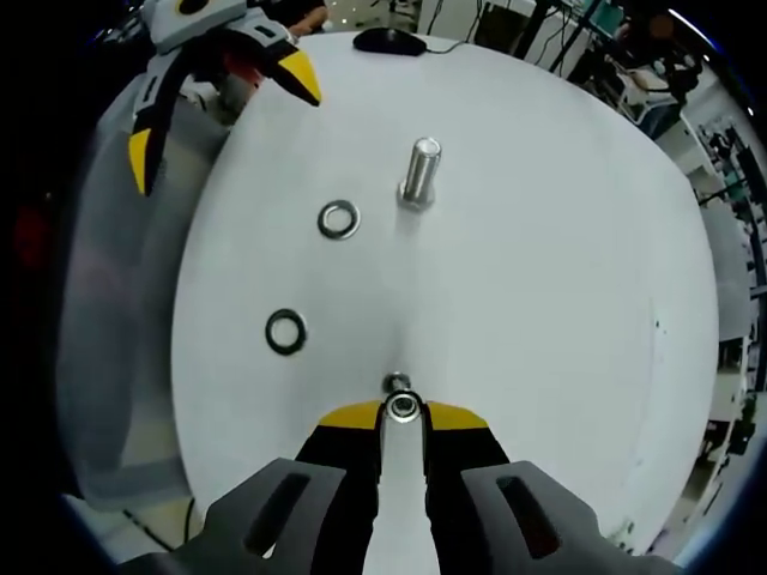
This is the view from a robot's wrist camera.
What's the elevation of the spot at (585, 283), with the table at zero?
about 0.000 m
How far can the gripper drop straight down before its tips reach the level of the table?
about 0.055 m
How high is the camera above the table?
about 0.189 m
